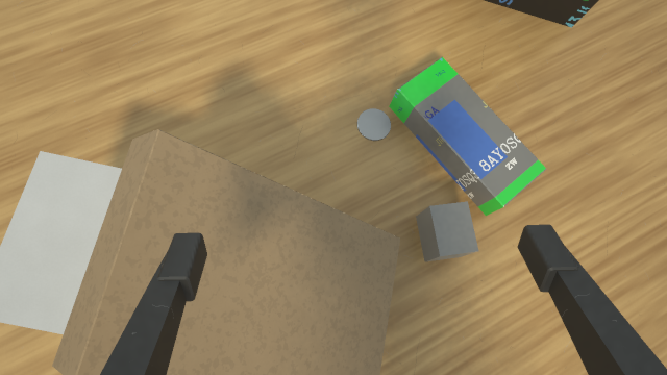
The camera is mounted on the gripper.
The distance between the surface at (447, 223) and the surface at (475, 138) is 6 cm.
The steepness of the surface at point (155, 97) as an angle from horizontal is 0°.
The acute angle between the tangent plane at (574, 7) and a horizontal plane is 90°.
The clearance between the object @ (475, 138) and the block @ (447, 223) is 2 cm.
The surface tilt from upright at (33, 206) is 90°.
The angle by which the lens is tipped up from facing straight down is 17°.
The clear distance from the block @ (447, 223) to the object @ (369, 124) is 6 cm.
